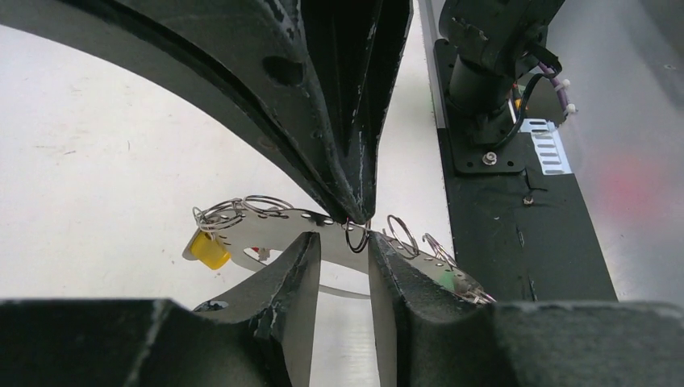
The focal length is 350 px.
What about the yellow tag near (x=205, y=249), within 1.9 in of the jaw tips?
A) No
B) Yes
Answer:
A)
